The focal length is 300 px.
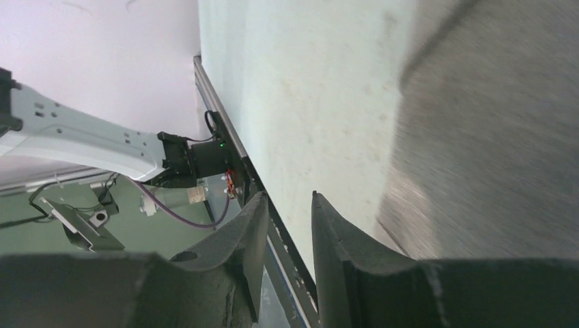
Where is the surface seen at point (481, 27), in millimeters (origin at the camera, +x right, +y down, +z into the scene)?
(76, -55, 117)

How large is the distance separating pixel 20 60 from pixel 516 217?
0.802 m

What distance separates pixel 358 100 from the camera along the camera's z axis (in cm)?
19.5

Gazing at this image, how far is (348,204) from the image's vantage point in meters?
0.231

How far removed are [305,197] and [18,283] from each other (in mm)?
274

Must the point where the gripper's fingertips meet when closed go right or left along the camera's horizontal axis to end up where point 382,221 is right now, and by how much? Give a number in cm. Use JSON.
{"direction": "right", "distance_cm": 6.2}

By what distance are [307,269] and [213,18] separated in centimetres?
41.7

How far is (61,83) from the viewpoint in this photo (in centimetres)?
62.9

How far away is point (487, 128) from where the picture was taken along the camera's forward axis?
12.3 cm

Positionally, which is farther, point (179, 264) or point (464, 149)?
point (464, 149)

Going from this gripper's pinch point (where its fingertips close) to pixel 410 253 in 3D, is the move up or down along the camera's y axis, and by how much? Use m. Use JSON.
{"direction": "down", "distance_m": 0.038}

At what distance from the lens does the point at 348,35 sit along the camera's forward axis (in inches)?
7.49

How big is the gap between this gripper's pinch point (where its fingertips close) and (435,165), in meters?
0.077

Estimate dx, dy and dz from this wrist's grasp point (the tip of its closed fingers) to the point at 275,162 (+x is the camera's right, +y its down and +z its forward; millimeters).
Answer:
(-18, -18, 208)

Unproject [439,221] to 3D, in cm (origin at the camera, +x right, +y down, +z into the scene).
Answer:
(7.8, 3.0, 15.5)

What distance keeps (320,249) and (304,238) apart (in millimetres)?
232

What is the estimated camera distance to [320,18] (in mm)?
214

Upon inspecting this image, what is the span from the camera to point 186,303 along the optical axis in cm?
4.3

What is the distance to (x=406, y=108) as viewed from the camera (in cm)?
15.9

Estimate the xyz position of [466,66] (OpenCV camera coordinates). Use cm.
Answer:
(7.5, -4.2, 12.5)

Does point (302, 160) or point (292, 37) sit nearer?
point (292, 37)

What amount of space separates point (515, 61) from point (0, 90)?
39.1 centimetres

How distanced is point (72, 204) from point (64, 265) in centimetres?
100.2

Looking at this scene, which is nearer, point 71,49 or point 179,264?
point 179,264

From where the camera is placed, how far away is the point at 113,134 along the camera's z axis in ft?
1.240

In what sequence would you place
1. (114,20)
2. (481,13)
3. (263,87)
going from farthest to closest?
1. (114,20)
2. (263,87)
3. (481,13)

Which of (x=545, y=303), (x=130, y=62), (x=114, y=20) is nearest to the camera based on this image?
(x=545, y=303)
